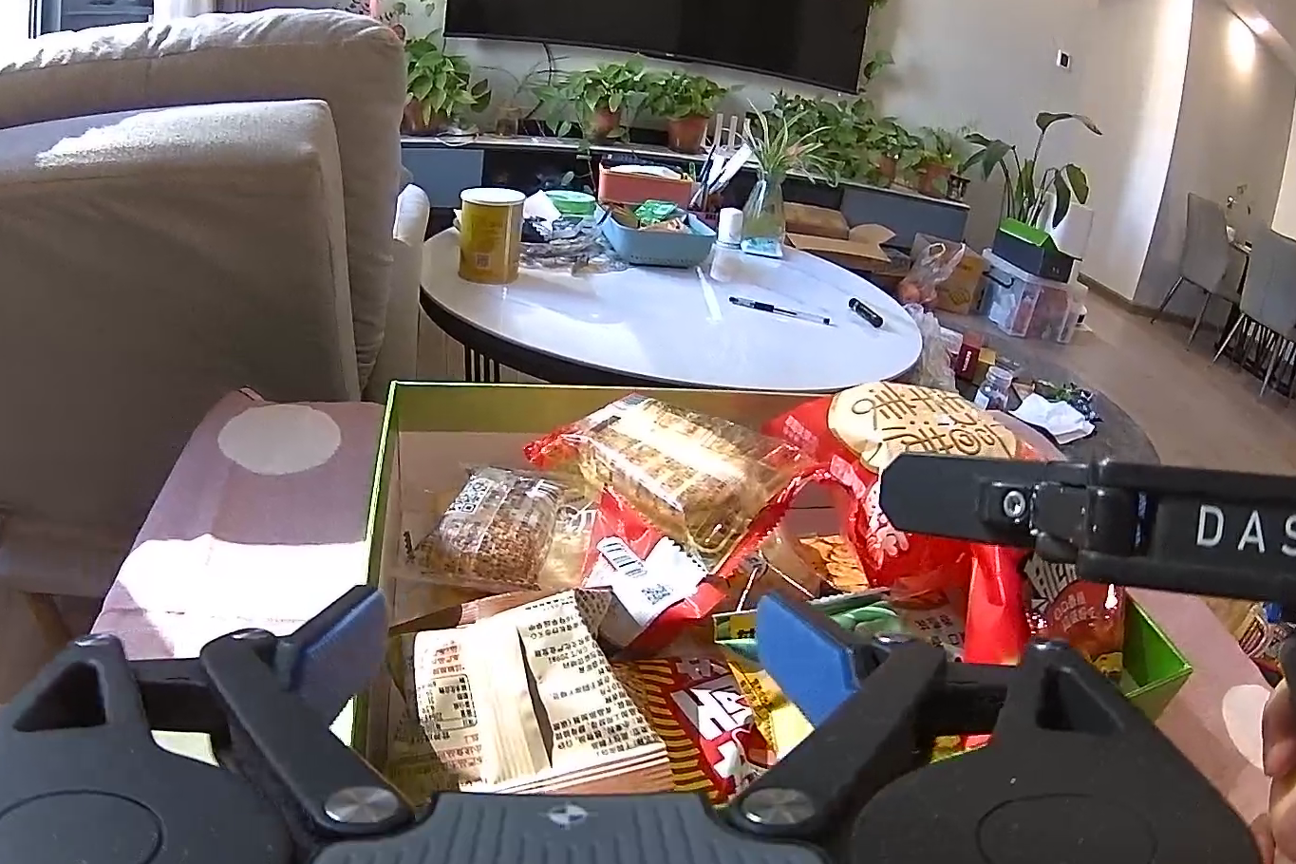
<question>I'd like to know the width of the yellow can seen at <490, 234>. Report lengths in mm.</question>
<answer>79 mm</answer>
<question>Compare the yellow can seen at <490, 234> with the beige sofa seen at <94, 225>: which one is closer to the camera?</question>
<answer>Should be the beige sofa.</answer>
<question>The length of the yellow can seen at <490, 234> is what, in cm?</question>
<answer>around 12.3 cm</answer>
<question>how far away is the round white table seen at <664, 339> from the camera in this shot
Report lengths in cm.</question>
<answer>Depth: 78.7 cm.</answer>
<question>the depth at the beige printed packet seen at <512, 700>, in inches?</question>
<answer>That's 6.5 in.</answer>
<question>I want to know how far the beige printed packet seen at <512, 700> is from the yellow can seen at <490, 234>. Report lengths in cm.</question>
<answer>Looks like 77.5 cm.</answer>
